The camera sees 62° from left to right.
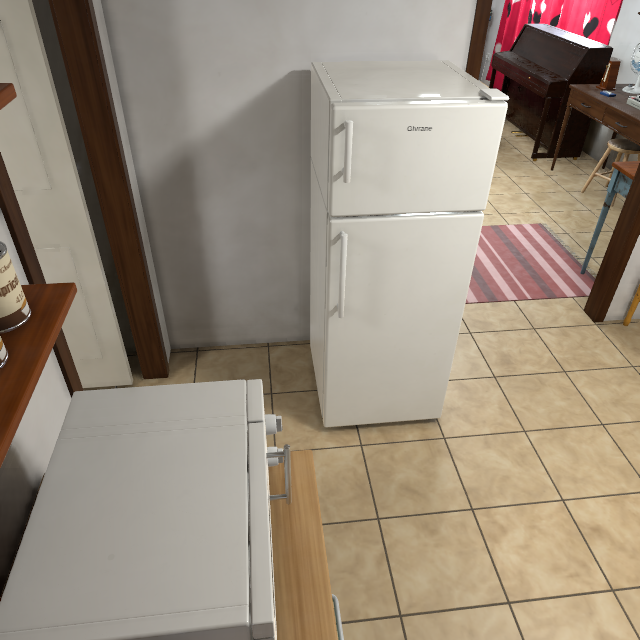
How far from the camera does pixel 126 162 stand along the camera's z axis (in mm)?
2176

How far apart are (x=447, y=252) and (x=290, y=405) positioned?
110.9 cm

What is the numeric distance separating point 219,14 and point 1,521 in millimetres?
1835

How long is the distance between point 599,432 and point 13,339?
8.200 feet

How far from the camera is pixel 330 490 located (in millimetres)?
2214

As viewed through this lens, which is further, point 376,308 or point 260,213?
point 260,213

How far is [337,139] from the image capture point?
164.6 centimetres

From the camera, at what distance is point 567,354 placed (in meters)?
2.931

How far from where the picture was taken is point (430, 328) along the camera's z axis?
7.046ft

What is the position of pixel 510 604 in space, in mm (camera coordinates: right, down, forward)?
(660, 985, 1856)

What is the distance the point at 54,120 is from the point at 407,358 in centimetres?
160.3

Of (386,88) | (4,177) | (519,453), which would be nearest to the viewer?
(4,177)

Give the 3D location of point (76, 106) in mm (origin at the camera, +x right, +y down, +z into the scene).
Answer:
(-875, -767, 1925)

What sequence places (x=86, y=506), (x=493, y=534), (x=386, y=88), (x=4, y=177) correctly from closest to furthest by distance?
(x=86, y=506), (x=4, y=177), (x=386, y=88), (x=493, y=534)

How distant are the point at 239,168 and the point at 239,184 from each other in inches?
2.93

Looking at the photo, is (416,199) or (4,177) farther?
(416,199)

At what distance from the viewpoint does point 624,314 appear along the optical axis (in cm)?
317.1

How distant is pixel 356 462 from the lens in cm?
233.0

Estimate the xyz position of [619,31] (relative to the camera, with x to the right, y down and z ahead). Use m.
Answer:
(2.730, -2.630, 4.884)

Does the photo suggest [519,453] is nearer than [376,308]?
No

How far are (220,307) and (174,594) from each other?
84.85 inches

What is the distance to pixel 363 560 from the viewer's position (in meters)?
1.975

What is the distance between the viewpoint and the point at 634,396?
8.784 feet
